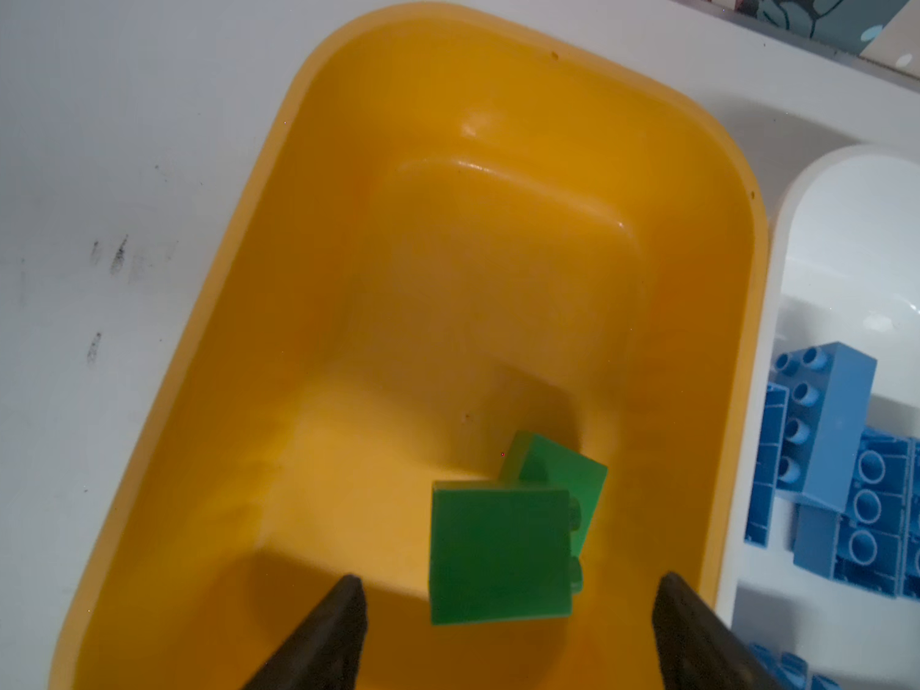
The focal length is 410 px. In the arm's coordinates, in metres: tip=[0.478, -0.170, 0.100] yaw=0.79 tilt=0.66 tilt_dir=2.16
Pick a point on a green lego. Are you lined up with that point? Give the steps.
Green lego: at (503, 568)
Going straight down, the gripper lands at: (488, 558)
Offset right in the image ≈ 0.004 m
Offset up in the image ≈ -0.003 m
Image right, in the arm's axes = (cos(yaw), sin(yaw)) = (cos(0.79), sin(0.79)) = (0.704, 0.710)
Image up, in the arm's axes = (-sin(yaw), cos(yaw)) = (-0.710, 0.704)
Move = offset right × image right + offset up × image up = 0.004 × (0.704, 0.710) + (-0.003) × (-0.710, 0.704) = (0.005, 0.001) m
New position = tip + move = (0.478, -0.170) + (0.005, 0.001) = (0.483, -0.169) m
Length of the move = √(0.005² + 0.001²) = 0.005 m
Lined up (within 0.02 m)? 0.005 < 0.02, so yes
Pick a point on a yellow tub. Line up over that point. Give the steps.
Yellow tub: at (491, 263)
Going straight down, the gripper lands at: (488, 558)
Offset right in the image ≈ 0.007 m
Offset up in the image ≈ 0.108 m
Image right, in the arm's axes = (cos(yaw), sin(yaw)) = (cos(0.79), sin(0.79)) = (0.704, 0.710)
Image up, in the arm's axes = (-sin(yaw), cos(yaw)) = (-0.710, 0.704)
Move = offset right × image right + offset up × image up = 0.007 × (0.704, 0.710) + 0.108 × (-0.710, 0.704) = (-0.072, 0.081) m
New position = tip + move = (0.478, -0.170) + (-0.072, 0.081) = (0.406, -0.089) m
Length of the move = √((-0.072)² + 0.081²) = 0.108 m
Lined up before moving (within 0.02 m)? 0.108 ≥ 0.02, so no
